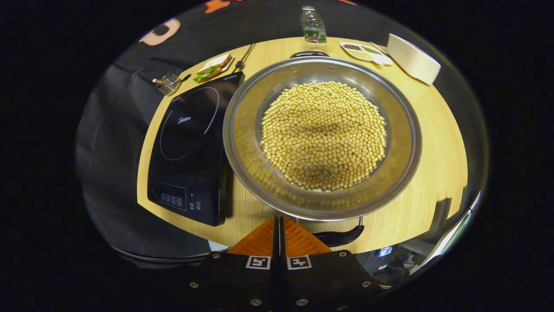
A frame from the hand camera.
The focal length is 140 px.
When point x=216, y=85 and point x=226, y=231 are compared by camera distance, the farther is point x=216, y=85.
Of point x=174, y=128 and point x=262, y=254, the one farther from the camera is point x=174, y=128.
In camera coordinates, point x=173, y=141 has a depth of 24.0 cm.
